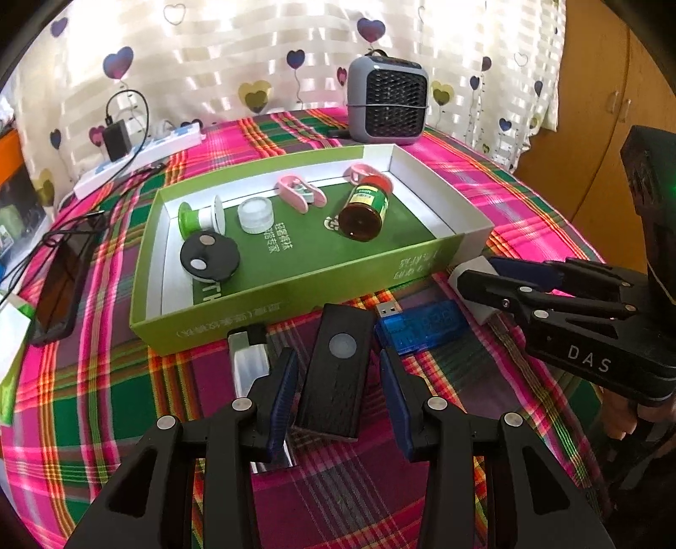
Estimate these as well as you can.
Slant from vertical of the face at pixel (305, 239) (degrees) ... 89°
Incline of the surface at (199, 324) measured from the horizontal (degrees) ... 90°
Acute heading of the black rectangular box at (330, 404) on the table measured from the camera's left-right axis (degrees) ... 80°
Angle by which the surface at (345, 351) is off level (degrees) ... 2°
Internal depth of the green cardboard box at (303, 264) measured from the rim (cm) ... 3.4cm
